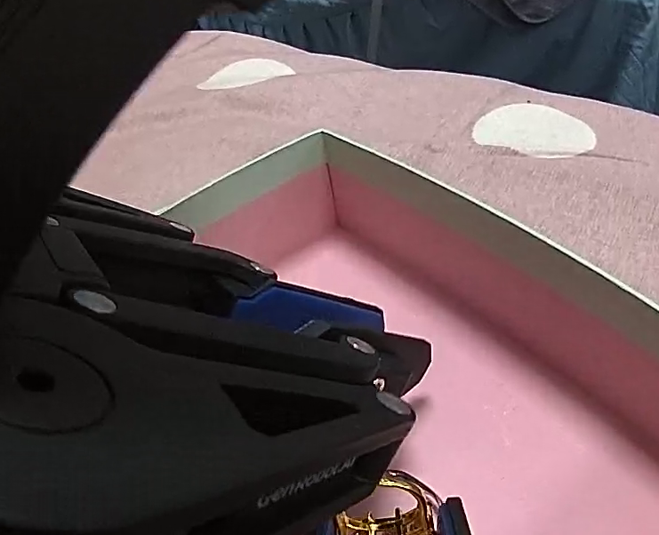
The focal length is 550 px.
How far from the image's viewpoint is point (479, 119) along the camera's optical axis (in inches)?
12.02

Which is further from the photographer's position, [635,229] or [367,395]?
[635,229]

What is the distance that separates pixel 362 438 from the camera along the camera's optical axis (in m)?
0.074

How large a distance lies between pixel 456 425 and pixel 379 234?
8.6 cm

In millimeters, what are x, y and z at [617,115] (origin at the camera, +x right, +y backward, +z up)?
(174, -299, 103)

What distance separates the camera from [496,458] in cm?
14.9

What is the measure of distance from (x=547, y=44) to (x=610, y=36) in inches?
3.51

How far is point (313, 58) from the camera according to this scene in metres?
0.406

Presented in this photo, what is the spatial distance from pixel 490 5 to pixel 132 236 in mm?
685

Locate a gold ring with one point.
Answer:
(385,529)

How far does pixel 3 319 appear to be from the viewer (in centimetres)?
4.7

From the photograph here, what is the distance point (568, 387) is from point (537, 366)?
0.013 meters

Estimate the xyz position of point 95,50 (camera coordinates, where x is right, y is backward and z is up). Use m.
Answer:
(-0.019, -0.039, 0.018)

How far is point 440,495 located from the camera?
143 millimetres

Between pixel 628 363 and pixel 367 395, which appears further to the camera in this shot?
pixel 628 363

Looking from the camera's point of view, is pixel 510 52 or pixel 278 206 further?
pixel 510 52

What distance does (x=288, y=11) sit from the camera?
1.030 meters

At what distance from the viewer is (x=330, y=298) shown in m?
0.156
